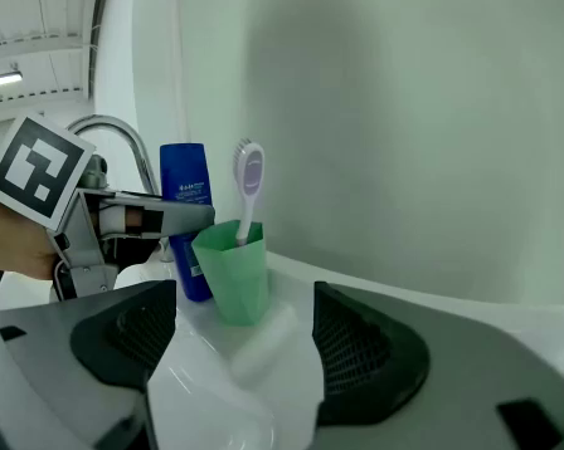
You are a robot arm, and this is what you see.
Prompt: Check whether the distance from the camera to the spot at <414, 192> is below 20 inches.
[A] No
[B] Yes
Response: [B] Yes

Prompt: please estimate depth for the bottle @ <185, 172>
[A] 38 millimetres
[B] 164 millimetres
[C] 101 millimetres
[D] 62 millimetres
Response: [B] 164 millimetres

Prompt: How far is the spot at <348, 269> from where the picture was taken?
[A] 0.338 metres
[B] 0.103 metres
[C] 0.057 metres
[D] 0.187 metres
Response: [A] 0.338 metres

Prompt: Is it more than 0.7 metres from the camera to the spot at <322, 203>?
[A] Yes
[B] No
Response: [B] No

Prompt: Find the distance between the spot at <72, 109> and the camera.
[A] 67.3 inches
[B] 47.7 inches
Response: [A] 67.3 inches

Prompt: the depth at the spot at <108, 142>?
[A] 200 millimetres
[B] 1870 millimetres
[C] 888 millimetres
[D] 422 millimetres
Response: [C] 888 millimetres

